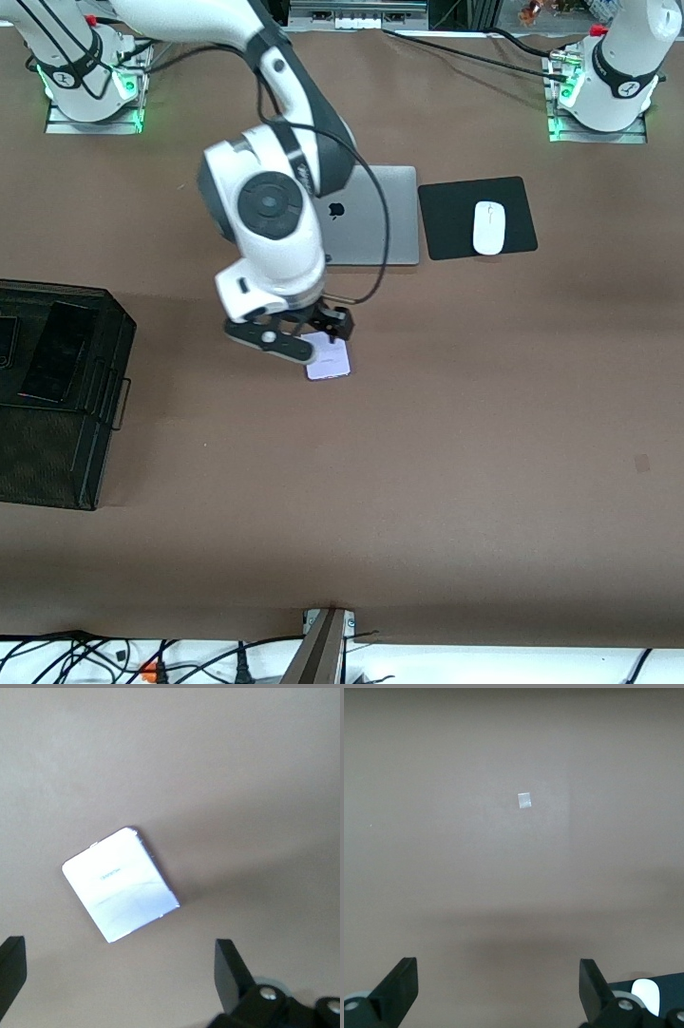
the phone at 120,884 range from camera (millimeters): 284
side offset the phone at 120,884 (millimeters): 9 left
